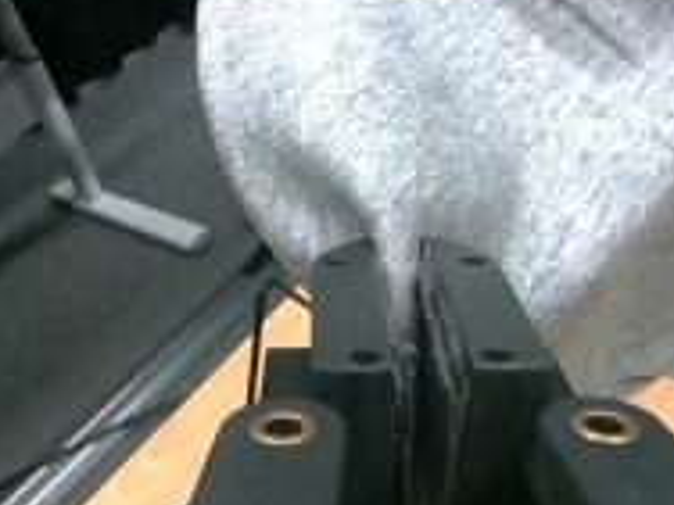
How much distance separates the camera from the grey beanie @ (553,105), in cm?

About 15.3 cm.

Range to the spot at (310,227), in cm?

About 13.6 cm.

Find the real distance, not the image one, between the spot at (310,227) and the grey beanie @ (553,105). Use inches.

About 2.2 in.

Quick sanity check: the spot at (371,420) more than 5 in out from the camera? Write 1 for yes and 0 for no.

0

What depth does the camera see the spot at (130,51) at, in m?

About 2.423 m.

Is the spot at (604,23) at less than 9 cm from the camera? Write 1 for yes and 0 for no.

0

